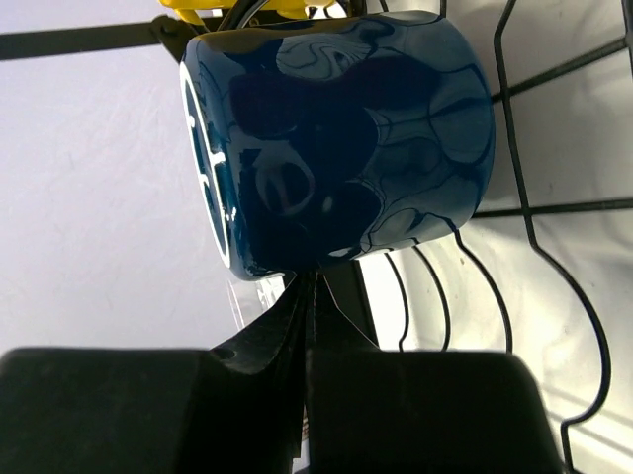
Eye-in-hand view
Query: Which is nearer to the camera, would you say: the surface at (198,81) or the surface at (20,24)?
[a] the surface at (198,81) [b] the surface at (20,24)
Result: a
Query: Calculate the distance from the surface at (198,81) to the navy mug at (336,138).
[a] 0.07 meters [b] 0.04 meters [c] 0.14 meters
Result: b
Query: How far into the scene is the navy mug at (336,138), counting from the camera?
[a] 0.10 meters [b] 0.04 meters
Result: a
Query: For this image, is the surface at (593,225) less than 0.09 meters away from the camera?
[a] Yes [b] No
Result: b
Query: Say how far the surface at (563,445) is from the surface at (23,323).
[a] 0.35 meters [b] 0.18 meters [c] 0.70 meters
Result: c
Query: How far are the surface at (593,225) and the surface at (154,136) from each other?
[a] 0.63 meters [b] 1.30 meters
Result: a
